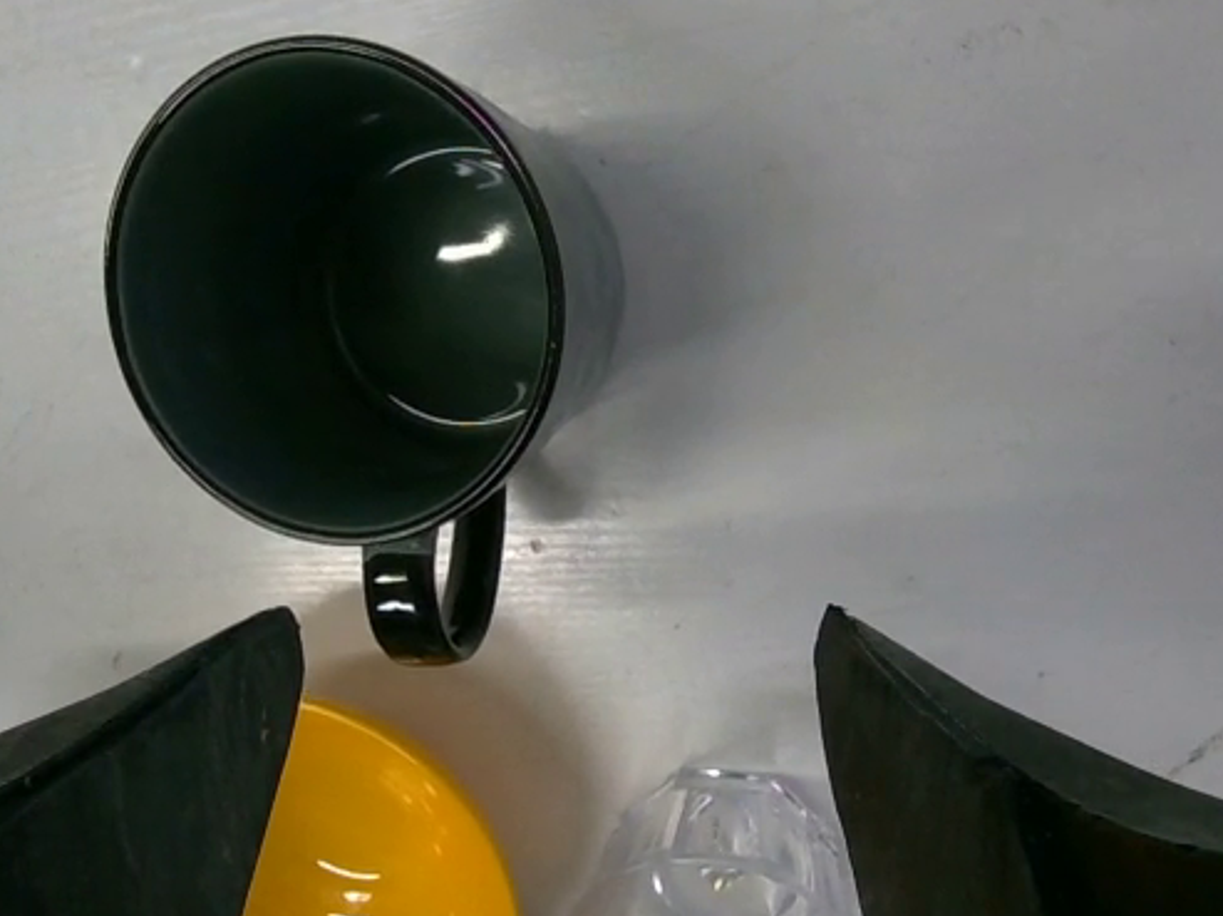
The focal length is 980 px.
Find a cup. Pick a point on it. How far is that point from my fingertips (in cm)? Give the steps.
Where the fingertips would meet: at (553, 637), depth ~ 14.9 cm
Cup: at (365, 274), depth ~ 25.9 cm
Forward = object depth - fingertip depth = 25.9 - 14.9 = 11.0 cm
Right of the fingertips ~ -5.4 cm
Down from the fingertips ~ -8.3 cm
Total distance = sqrt(forward**2 + right**2 + down**2) = sqrt(11.0**2 + (-5.4)**2 + (-8.3)**2) = 14.8 cm
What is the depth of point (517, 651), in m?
0.28
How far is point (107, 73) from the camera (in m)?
0.27
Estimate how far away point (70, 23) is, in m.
0.26
